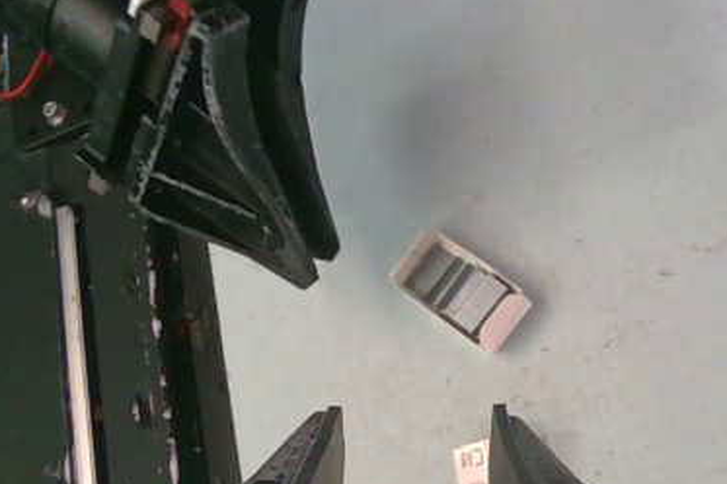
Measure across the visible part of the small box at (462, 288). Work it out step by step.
Real span ≈ 3.3 cm
Edge pixels: (441, 319), (482, 262)
Apparent span = √((482 − 441)² + (319 − 262)²) = 70 px
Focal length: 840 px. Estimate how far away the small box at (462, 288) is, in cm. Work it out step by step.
Depth = focal length × real span / apparent span = 840 × 3.3 / 70 = 39.6 cm
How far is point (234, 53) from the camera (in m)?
0.294
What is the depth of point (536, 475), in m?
0.110
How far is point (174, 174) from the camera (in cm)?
33.8
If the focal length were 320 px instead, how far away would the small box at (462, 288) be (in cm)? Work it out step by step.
Depth = focal length × real span / apparent span = 320 × 3.3 / 70 = 15.1 cm
